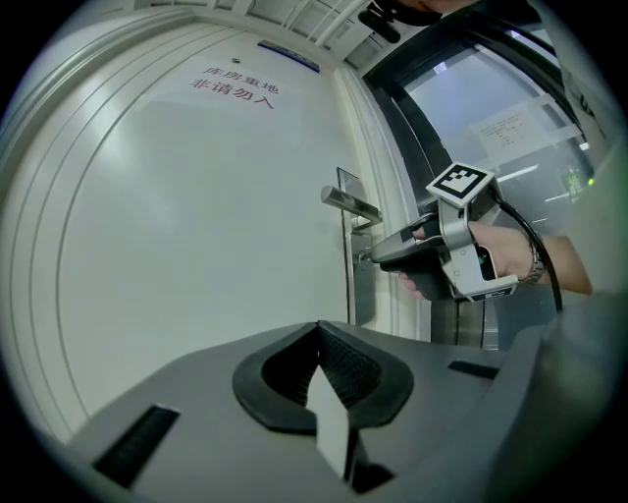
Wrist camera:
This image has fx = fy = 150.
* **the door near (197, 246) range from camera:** 14.3 centimeters.
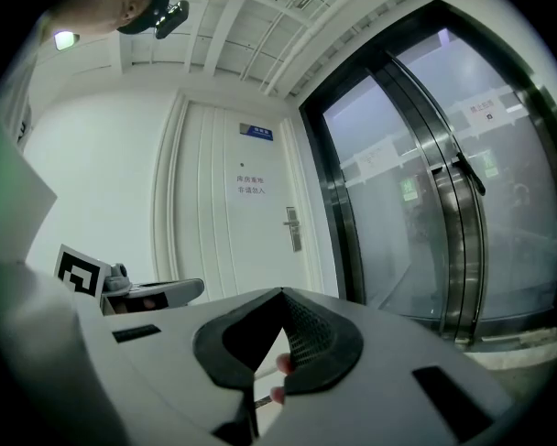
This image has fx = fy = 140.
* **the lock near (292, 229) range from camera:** 100.4 centimeters.
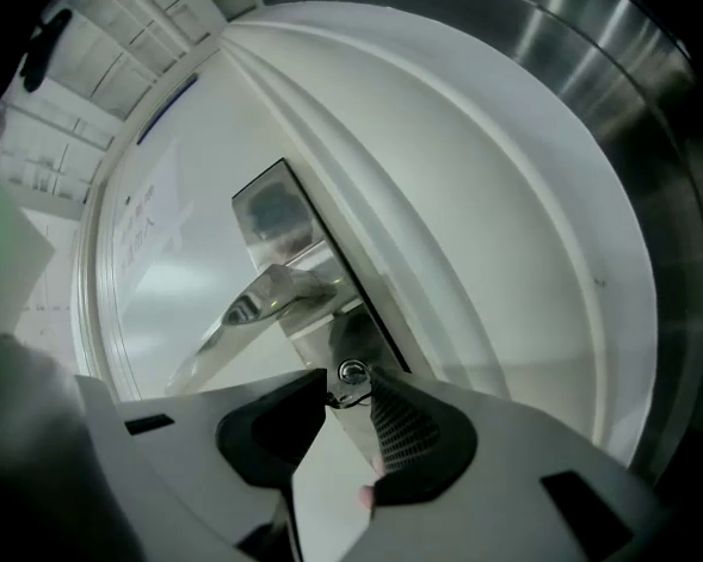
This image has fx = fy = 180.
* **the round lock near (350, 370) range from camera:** 12.4 centimeters.
